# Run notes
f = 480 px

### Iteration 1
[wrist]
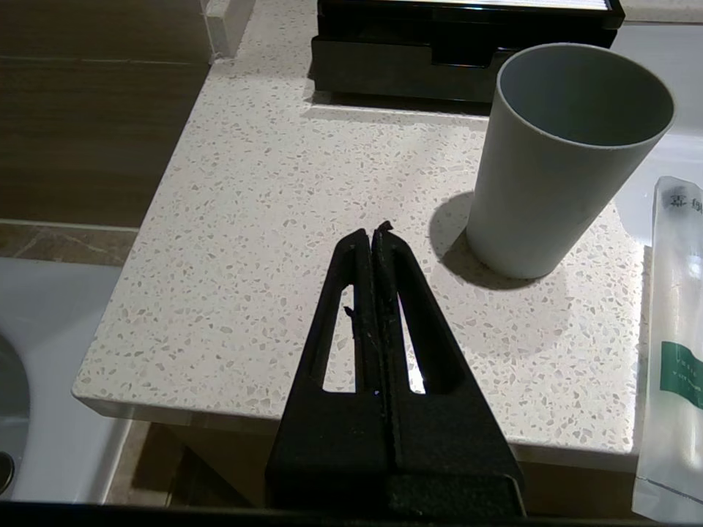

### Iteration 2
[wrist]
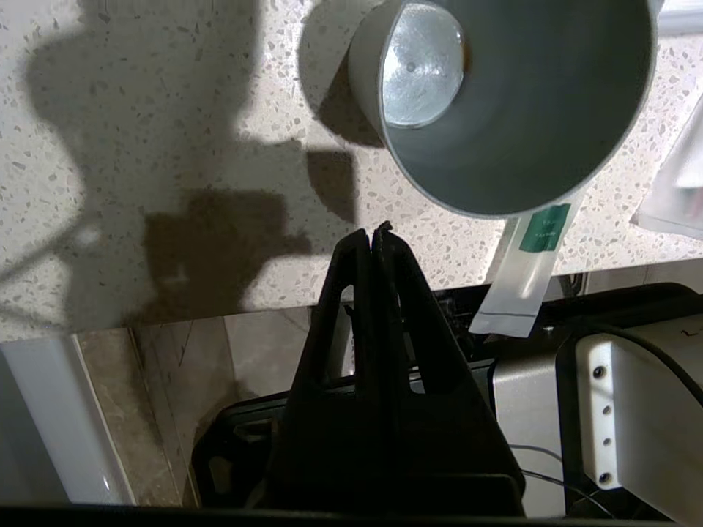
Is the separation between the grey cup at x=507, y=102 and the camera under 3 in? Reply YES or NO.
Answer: NO.
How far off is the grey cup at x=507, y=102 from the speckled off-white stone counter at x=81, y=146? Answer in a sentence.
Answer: A straight line from the speckled off-white stone counter at x=81, y=146 to the grey cup at x=507, y=102 would be 7.6 in long.
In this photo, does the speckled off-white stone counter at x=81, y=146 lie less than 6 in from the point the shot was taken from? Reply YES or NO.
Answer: NO.
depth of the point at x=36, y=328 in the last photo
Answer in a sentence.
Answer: Seen from the camera, the point at x=36, y=328 in the last photo lies at a depth of 10.1 in.
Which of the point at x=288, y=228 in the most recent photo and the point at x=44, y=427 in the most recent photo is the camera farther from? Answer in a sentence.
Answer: Of the point at x=288, y=228 in the most recent photo and the point at x=44, y=427 in the most recent photo, the camera is farther from the point at x=44, y=427 in the most recent photo.
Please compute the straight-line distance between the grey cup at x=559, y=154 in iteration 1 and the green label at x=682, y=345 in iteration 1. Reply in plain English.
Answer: Straight-line distance, the grey cup at x=559, y=154 in iteration 1 to the green label at x=682, y=345 in iteration 1: 4.8 in.
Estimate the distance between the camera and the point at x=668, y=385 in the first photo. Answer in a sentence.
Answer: Looking through the camera, the point at x=668, y=385 in the first photo is about 9.4 in away.
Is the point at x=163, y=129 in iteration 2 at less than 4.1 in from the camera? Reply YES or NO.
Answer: NO.
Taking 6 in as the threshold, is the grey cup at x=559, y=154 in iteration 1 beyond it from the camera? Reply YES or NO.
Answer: YES.
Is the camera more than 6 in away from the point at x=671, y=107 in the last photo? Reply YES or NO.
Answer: YES.
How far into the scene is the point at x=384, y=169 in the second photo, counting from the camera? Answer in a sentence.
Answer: The range from the camera to the point at x=384, y=169 in the second photo is 9.8 in.
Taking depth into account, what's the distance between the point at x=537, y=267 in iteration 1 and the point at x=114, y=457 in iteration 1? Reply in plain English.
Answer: Straight-line distance, the point at x=537, y=267 in iteration 1 to the point at x=114, y=457 in iteration 1: 16.6 in.
